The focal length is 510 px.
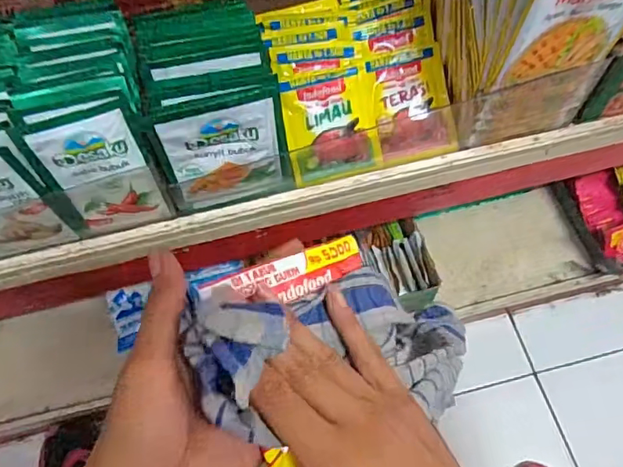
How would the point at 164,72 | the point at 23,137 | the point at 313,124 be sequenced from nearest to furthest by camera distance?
the point at 23,137 → the point at 164,72 → the point at 313,124

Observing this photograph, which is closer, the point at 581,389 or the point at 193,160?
the point at 193,160

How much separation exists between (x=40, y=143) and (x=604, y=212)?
2.553 ft

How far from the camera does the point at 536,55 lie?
0.311m

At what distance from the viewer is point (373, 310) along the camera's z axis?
319mm

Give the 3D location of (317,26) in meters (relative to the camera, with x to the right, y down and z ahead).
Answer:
(0.005, -0.151, 0.373)

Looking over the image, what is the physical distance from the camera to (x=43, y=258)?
358 millimetres

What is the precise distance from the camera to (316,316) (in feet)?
1.000

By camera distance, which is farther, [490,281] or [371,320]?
[490,281]

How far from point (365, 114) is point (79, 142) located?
0.626ft

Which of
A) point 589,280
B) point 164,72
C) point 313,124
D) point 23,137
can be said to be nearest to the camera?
point 23,137

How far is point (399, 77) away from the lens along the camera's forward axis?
382mm

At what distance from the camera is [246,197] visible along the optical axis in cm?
36.9

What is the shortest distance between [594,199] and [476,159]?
507 mm

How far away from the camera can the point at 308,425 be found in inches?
9.87

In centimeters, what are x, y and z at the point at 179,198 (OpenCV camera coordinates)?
(-9.1, -2.4, 35.3)

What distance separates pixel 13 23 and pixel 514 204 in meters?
0.728

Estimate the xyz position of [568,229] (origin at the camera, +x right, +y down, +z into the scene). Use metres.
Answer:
(0.410, -0.007, 0.812)

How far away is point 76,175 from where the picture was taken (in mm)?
313

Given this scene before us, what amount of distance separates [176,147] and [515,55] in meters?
0.211

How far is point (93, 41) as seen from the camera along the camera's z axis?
320 millimetres

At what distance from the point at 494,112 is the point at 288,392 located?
0.237 metres

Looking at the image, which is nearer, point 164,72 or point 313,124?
point 164,72
